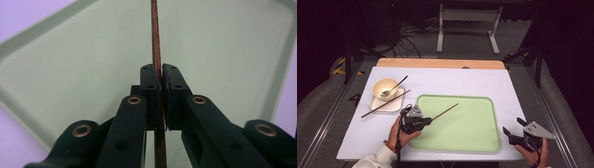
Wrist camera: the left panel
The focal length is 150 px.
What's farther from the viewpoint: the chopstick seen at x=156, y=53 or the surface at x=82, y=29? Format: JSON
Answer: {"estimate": "surface at x=82, y=29"}
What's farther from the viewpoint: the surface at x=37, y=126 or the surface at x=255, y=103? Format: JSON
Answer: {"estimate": "surface at x=255, y=103"}
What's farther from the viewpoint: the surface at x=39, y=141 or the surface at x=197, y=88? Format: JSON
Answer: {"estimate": "surface at x=197, y=88"}
